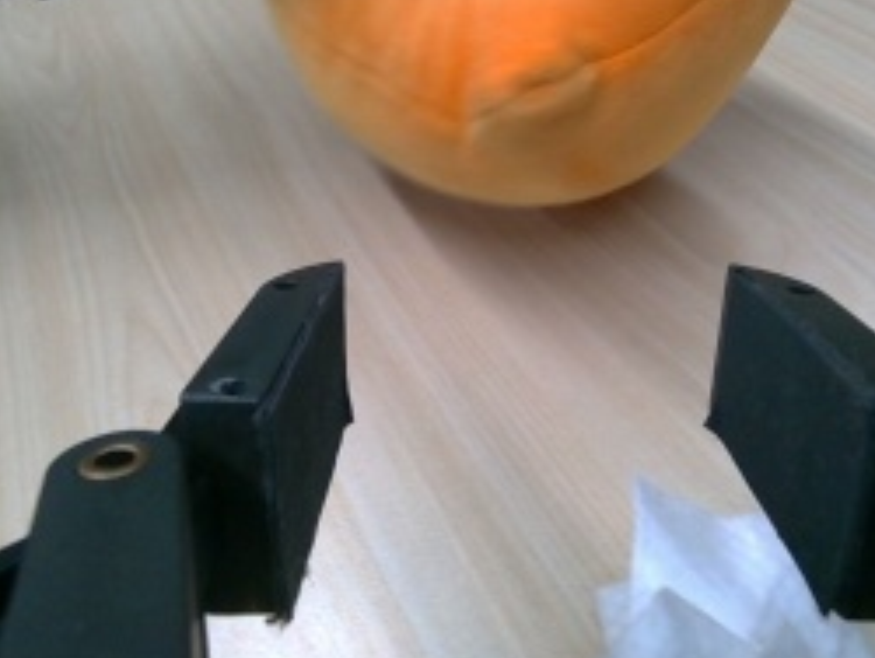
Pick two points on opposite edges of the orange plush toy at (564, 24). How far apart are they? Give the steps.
True span ≈ 12.9 cm
Endpoints: (281, 24), (775, 24)
Span in pixels = 775 - 281 = 494 px
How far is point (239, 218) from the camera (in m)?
0.280
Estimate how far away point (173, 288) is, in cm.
26.0
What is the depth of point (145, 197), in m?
0.301
